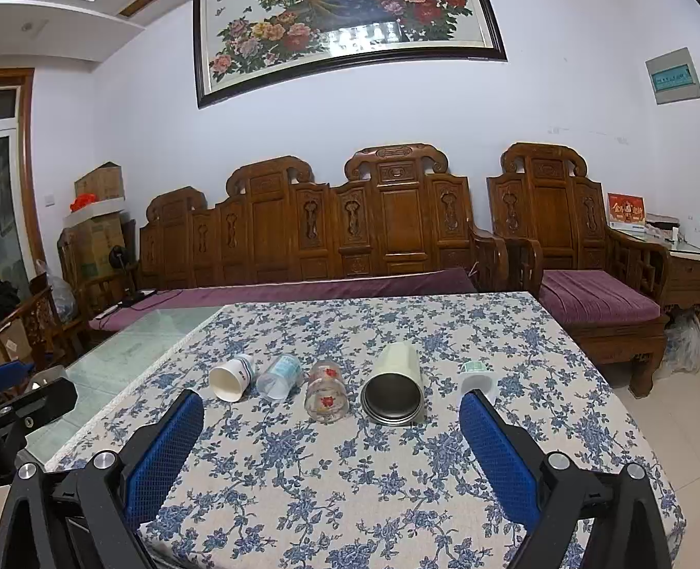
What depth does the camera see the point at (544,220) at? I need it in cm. 138.2 cm
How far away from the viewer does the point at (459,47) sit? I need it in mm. 1279 mm
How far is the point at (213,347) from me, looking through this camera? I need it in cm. 74.0 cm
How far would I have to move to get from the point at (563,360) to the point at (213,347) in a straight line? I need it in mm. 802 mm
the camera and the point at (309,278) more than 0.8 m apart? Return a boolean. True
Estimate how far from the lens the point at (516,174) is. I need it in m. 1.398 m
